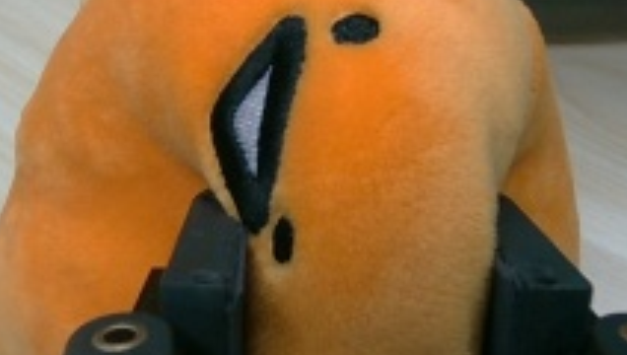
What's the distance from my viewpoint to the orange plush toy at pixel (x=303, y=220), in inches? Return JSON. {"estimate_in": 3.1}
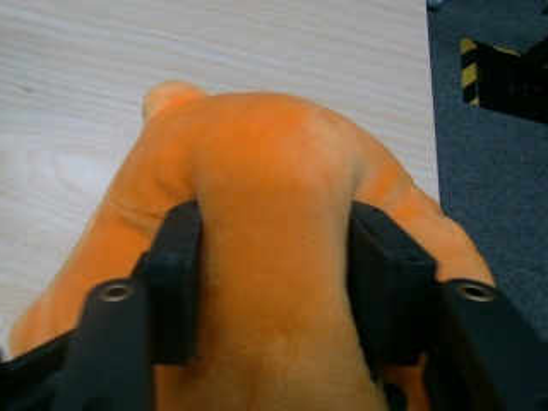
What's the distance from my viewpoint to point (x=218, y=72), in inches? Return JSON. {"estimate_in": 9.6}
